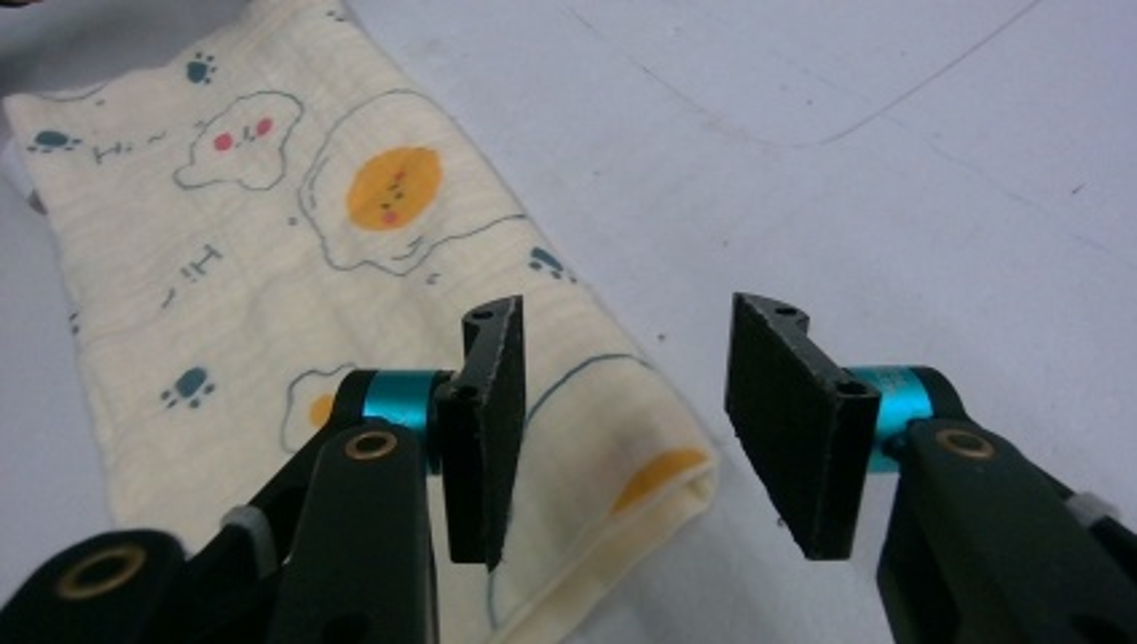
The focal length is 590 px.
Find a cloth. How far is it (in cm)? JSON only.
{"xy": [290, 221], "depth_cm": 21.1}
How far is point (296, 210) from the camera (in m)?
0.213
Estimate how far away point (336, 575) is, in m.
0.049
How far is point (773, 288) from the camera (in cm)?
16.0
